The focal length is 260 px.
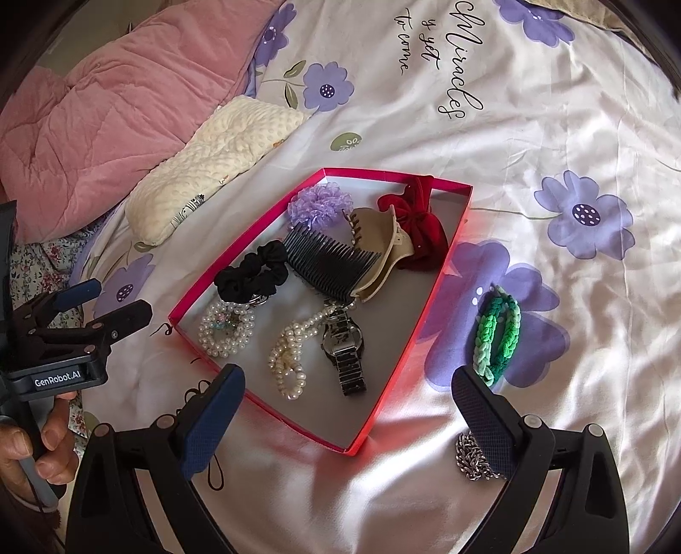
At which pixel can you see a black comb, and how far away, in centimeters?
(332, 266), 22.0 centimeters

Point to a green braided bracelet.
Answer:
(498,335)

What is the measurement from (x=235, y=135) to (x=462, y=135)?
0.475 meters

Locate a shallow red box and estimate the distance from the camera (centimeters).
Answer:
(397, 313), 20.1 centimeters

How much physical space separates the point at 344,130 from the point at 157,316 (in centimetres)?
43.1

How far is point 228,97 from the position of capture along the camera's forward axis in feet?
1.674

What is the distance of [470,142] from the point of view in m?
0.310

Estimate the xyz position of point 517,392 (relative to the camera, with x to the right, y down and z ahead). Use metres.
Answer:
(0.125, 0.074, 0.151)

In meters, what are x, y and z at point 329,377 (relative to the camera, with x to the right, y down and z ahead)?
(-0.012, 0.059, 0.175)

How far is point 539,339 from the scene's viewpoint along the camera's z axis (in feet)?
0.544

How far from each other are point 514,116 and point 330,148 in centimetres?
32.7

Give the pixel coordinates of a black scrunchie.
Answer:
[251,273]

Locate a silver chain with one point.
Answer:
(470, 458)

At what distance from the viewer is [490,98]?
295 mm

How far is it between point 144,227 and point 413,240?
42.2cm

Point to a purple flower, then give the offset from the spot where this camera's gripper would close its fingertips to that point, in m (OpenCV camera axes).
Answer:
(319, 205), offset (-0.030, -0.132, 0.147)

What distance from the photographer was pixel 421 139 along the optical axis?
0.347 m

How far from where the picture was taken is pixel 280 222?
0.304 m

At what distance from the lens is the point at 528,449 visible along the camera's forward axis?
0.163ft

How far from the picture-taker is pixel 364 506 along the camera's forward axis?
11.3cm

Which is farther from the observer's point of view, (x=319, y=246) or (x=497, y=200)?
(x=497, y=200)

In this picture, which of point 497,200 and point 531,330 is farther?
point 497,200

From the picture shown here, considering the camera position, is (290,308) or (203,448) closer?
(203,448)
